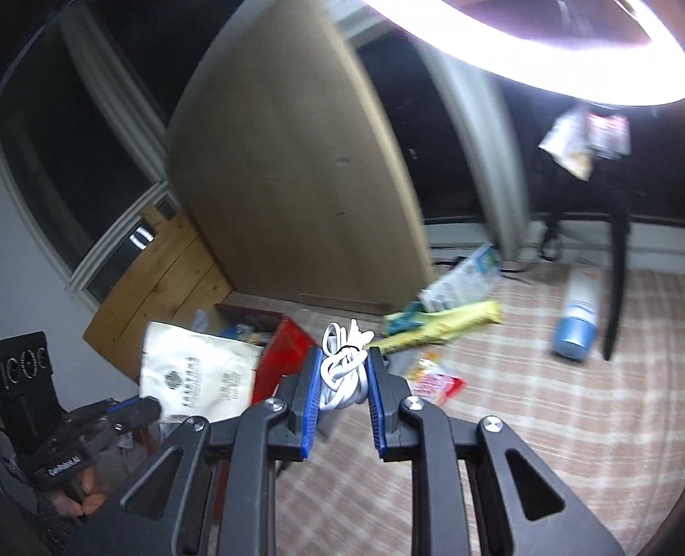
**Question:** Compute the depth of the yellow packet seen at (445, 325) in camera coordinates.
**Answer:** Somewhere near 26.5 centimeters.

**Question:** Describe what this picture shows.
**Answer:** A black gripper with blue-edged tips holds a bundled white cable above a checked cloth scattered with packets, a red box and a blue-and-white bottle, with wooden boards and dark windows behind and a bright ring light overhead.

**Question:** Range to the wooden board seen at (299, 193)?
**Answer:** 30.1 centimeters, roughly.

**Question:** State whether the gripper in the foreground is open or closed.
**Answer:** Closed around a bundled cable

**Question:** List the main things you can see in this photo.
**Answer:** White cable, gripper, red box, white pouch, yellow packet, blue-and-white bottle, wooden boards, ring light, checked cloth

